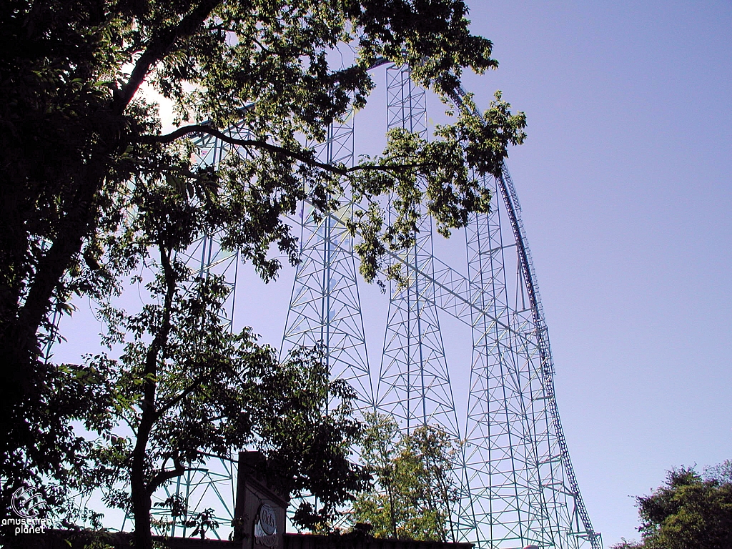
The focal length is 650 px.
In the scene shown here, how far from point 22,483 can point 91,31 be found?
294 cm

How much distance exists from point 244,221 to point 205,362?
2.52 m

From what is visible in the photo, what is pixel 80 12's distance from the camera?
4.40 m

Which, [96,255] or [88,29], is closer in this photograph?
[88,29]

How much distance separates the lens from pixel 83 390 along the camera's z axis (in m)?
4.50

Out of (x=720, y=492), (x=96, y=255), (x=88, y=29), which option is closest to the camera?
(x=88, y=29)

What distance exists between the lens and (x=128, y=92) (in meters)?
6.66

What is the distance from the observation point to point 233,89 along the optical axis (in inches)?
368

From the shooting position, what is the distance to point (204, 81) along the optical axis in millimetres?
9102

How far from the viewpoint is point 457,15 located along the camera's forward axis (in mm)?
8320

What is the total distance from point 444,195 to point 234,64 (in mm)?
3619

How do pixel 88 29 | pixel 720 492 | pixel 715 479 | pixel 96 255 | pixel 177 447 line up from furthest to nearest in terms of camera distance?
pixel 715 479, pixel 720 492, pixel 96 255, pixel 177 447, pixel 88 29

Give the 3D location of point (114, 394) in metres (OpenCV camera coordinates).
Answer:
(-1.83, 0.87, 4.69)

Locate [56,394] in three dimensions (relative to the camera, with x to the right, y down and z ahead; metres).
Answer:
(-2.10, 0.82, 4.39)

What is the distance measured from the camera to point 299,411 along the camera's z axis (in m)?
6.49

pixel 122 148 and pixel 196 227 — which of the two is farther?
pixel 196 227

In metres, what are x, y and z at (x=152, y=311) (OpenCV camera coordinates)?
(-2.14, 0.37, 6.48)

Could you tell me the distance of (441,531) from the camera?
15133 millimetres

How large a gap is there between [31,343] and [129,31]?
572 cm

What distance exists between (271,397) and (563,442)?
21879 mm

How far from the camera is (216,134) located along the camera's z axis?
7855mm

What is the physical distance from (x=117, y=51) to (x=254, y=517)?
4.52 metres

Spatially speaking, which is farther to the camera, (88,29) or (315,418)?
(315,418)
